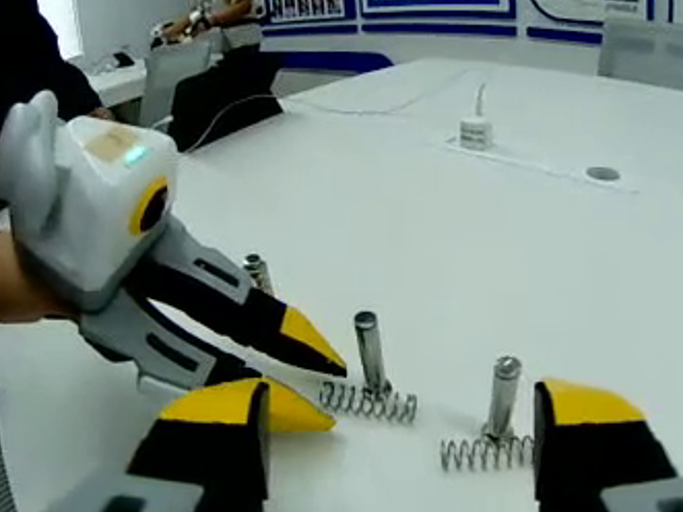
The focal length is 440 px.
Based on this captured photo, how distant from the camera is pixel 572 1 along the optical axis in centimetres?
164.7

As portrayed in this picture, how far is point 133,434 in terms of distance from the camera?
22.9 cm

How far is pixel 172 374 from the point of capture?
181 millimetres

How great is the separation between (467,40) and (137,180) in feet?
8.380

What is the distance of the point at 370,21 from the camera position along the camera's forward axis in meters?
2.706

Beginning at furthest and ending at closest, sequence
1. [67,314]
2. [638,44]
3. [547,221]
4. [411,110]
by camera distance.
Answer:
1. [638,44]
2. [411,110]
3. [547,221]
4. [67,314]

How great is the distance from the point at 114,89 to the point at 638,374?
7.153ft

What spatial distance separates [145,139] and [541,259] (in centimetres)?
29.1

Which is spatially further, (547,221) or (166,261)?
(547,221)

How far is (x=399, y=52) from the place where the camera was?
105.10 inches

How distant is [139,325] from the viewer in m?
0.184

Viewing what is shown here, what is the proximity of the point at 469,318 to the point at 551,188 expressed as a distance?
0.219 meters

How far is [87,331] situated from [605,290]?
321mm

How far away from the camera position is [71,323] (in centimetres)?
32.4

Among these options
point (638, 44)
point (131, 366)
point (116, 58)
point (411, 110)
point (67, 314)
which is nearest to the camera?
point (67, 314)

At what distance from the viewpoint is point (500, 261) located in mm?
328

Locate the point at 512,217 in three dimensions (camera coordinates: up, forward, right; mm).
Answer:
(33, 378, 158)

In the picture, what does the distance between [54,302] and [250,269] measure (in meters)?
0.126

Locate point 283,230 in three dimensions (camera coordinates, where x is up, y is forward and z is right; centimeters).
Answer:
(2.4, 41.8, -5.6)

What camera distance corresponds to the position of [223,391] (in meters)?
0.102

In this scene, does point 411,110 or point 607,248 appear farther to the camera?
point 411,110

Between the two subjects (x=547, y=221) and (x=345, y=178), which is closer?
(x=547, y=221)

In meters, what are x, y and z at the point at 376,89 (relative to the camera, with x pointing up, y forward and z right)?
(0.351, 0.871, 0.070)
